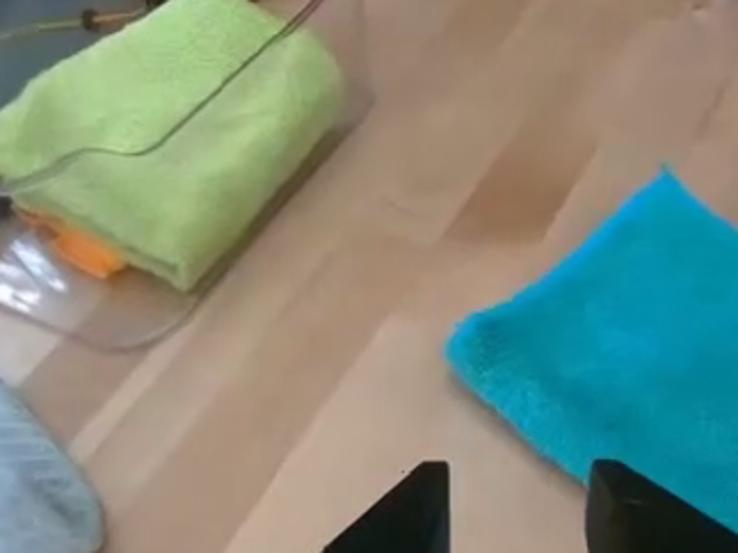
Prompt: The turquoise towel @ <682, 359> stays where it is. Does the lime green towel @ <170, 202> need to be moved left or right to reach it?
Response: right

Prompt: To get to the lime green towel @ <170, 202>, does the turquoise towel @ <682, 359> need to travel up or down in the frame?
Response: up

